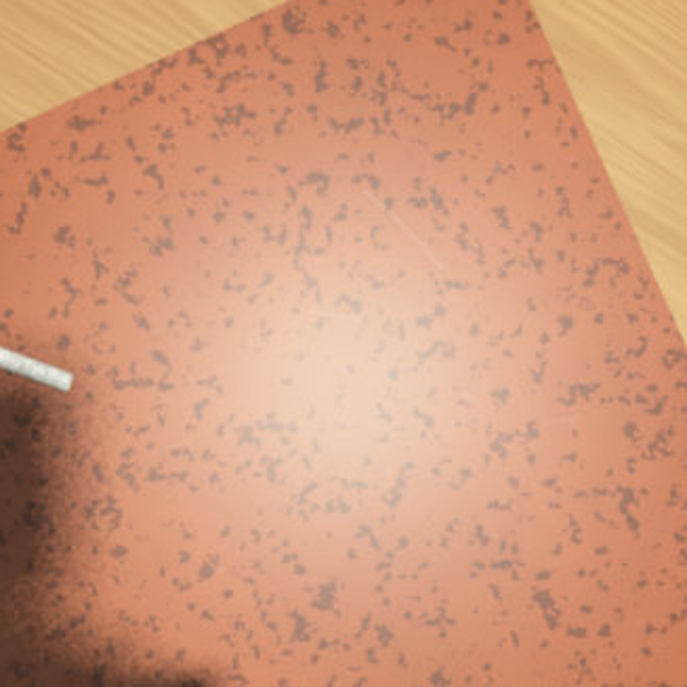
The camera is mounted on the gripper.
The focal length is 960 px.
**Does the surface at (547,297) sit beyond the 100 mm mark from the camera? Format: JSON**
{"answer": true}

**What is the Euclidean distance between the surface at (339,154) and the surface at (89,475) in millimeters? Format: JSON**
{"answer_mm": 114}

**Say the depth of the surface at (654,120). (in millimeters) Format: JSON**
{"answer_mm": 287}

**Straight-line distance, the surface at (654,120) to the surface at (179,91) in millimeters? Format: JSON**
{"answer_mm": 135}

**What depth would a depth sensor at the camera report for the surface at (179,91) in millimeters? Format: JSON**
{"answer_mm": 271}

